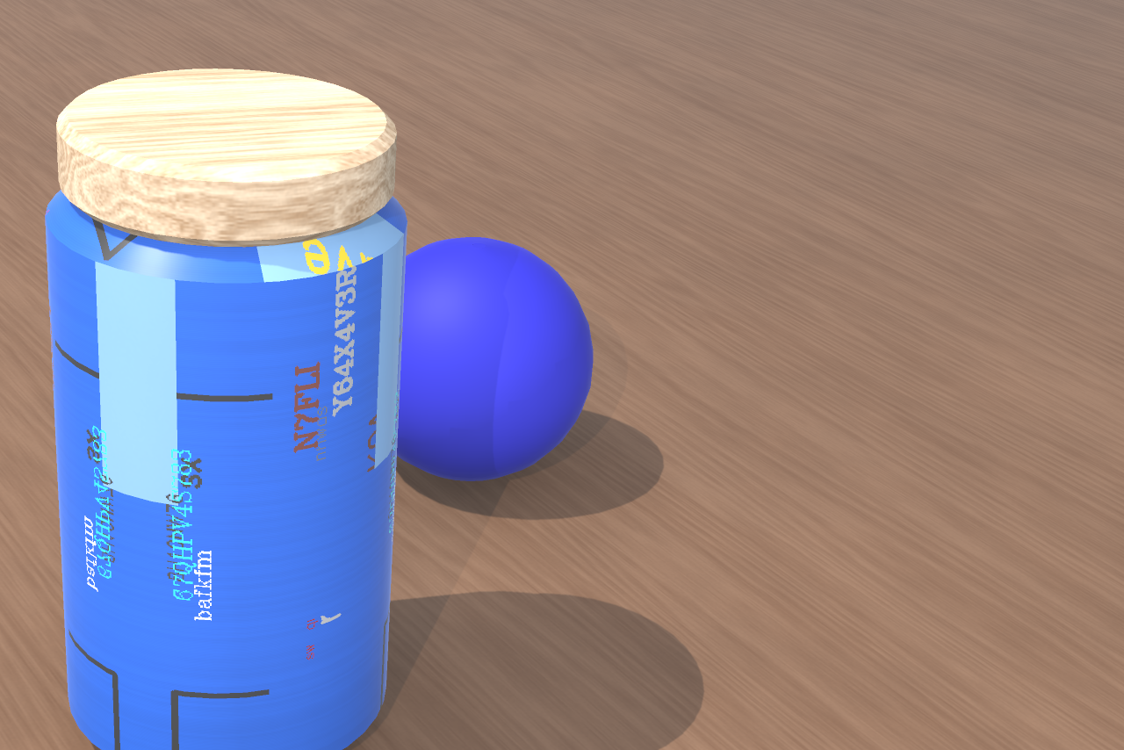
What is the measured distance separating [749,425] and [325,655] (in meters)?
0.213

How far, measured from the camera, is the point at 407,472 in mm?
501

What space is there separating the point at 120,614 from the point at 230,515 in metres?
0.035

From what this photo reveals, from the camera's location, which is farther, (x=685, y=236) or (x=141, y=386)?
(x=685, y=236)

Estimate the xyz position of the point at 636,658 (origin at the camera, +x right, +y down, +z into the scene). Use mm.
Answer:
(18, 68, 428)

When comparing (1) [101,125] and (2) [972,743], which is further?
(2) [972,743]

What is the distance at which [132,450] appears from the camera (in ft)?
1.101

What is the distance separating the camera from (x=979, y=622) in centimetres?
45.5

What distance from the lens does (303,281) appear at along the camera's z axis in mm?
323

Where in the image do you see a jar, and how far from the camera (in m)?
[226, 407], 0.329 m

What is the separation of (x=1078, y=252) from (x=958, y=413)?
0.556 feet

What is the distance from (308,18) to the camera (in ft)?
3.015

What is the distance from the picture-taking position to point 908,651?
0.440 m

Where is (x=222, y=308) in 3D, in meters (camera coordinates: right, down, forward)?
(-0.061, -0.012, 0.320)

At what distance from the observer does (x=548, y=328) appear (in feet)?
1.535

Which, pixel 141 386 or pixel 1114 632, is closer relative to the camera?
pixel 141 386

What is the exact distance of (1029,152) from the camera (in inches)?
32.01
